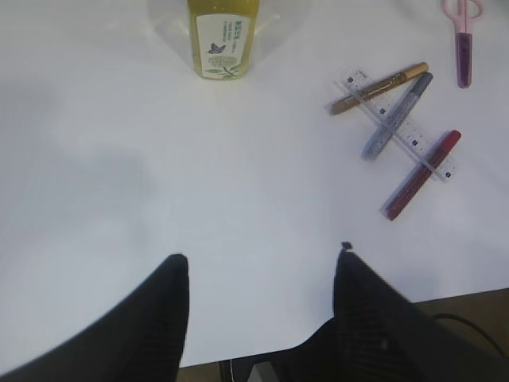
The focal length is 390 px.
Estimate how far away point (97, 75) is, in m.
0.42
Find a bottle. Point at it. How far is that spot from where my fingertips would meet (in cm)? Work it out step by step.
Where the fingertips would meet: pixel (262, 281), depth ≈ 12.0 cm
Bottle: pixel (221, 24), depth ≈ 31.8 cm
Forward = object depth − fingertip depth = 31.8 − 12.0 = 19.8 cm
Right of the fingertips ≈ -2.9 cm
Down from the fingertips ≈ -15.6 cm
Total distance = √(forward² + right² + down²) = √(19.8² + (-2.9)² + (-15.6)²) = 25.4 cm
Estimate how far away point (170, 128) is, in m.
0.42
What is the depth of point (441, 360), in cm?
6.6
